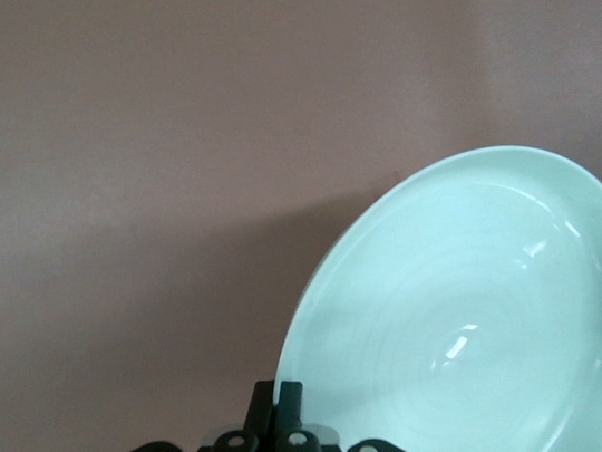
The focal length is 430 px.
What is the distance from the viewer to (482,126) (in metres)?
0.319

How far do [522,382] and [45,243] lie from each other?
1.137 feet

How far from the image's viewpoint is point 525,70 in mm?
313

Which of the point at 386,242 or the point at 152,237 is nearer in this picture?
the point at 386,242

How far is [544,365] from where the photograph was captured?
0.639 feet

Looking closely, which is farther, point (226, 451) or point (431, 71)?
point (431, 71)

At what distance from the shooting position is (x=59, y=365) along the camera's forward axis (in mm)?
359

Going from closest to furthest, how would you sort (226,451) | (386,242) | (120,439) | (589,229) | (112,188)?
(226,451) → (386,242) → (589,229) → (112,188) → (120,439)

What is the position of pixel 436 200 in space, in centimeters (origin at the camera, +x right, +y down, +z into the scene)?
(5.1, -1.0, 16.3)

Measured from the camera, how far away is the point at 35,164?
1.105 ft

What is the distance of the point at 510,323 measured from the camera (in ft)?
0.601

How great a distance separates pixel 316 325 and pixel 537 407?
0.125 meters

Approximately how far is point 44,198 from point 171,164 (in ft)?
0.348

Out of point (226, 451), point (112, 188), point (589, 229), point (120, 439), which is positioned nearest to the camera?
point (226, 451)

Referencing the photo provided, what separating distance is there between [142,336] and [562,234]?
0.308 m

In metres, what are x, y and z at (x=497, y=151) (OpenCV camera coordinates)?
(0.074, -0.028, 0.161)

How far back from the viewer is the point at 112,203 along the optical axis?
338 mm

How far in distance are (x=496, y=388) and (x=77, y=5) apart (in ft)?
1.202

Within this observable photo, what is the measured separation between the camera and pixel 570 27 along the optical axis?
308 mm

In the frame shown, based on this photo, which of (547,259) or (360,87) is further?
(360,87)

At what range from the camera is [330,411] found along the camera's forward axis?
166 millimetres

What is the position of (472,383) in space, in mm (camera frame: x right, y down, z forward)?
(75, 69, 185)

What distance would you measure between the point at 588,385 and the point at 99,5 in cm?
38.8
